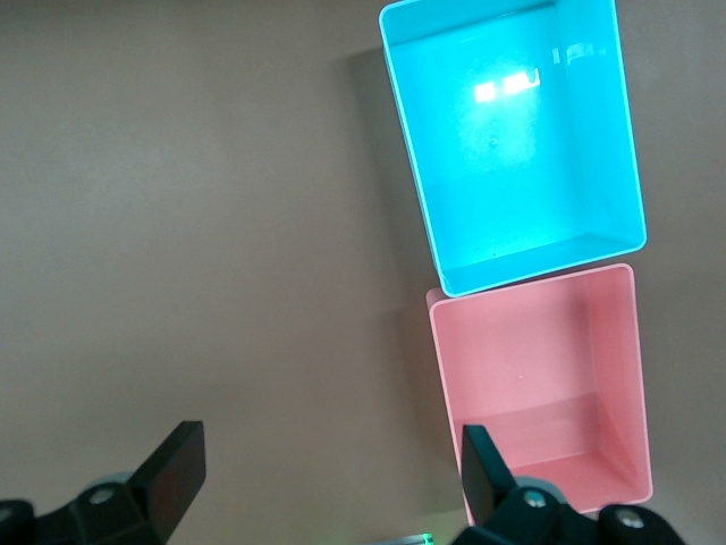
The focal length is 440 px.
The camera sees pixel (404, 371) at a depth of 62.5 cm.
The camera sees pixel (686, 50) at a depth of 54.7 cm.
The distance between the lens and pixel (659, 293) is 60.5 cm.
